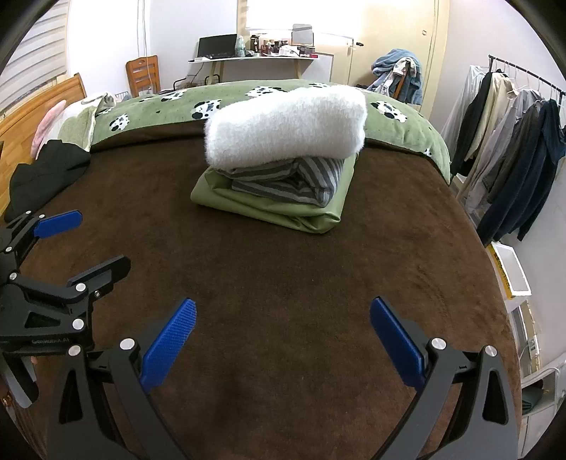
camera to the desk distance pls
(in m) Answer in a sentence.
The distance between the camera and the desk comes out to 1.262 metres.
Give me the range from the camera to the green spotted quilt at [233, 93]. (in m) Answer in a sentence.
The green spotted quilt at [233, 93] is at a depth of 0.546 metres.
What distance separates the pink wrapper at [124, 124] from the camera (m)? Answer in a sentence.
This image doesn't seem to have a pink wrapper in it.
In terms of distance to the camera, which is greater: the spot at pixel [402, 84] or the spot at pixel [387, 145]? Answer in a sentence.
Of the spot at pixel [402, 84] and the spot at pixel [387, 145], the camera is farther from the spot at pixel [402, 84].
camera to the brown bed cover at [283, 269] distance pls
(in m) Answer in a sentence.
The estimated depth of the brown bed cover at [283, 269] from the camera is 0.300 metres.
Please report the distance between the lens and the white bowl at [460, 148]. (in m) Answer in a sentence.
I don't see a white bowl.
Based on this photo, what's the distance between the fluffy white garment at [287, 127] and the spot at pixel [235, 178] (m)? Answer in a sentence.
The actual distance between the fluffy white garment at [287, 127] and the spot at pixel [235, 178] is close to 0.120 metres.
